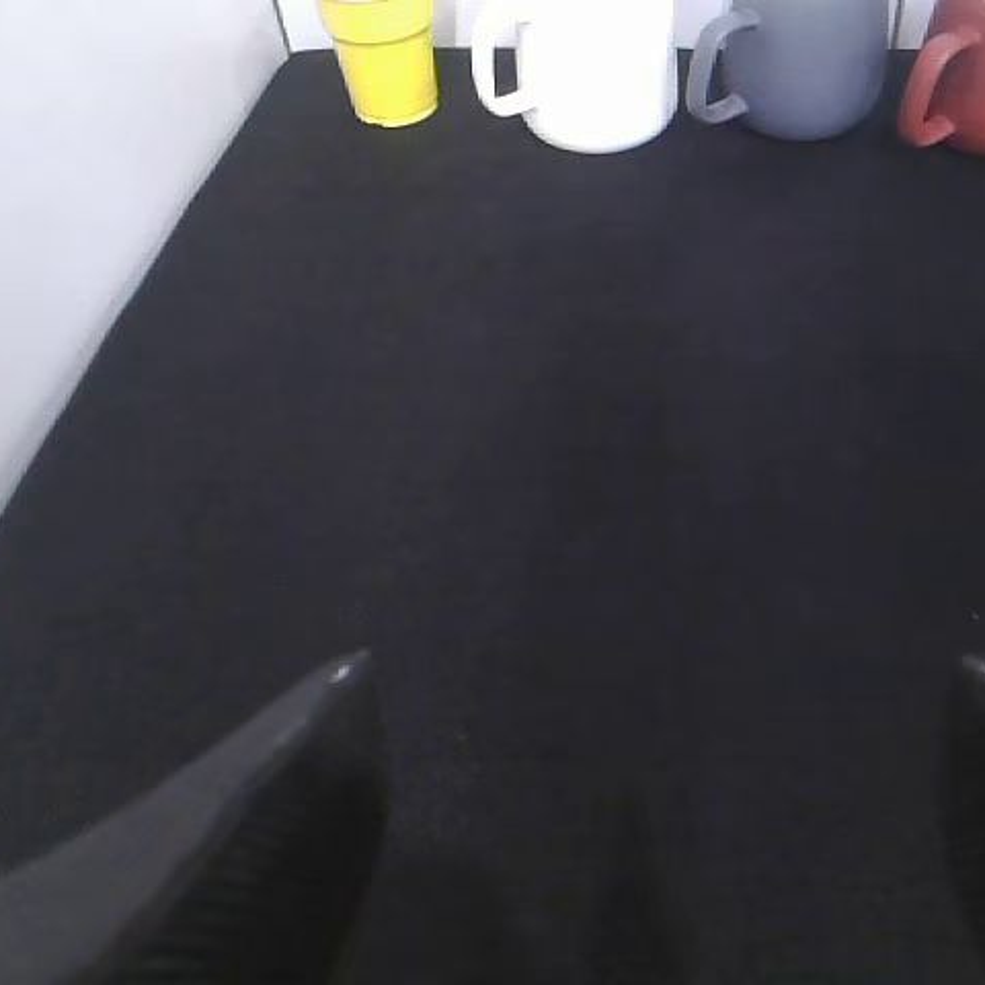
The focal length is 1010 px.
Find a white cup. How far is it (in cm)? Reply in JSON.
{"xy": [596, 60], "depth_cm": 50.0}
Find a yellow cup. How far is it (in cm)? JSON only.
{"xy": [384, 35], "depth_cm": 52.0}
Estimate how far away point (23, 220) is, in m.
0.414
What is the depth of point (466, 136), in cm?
53.5
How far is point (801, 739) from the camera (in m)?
0.279
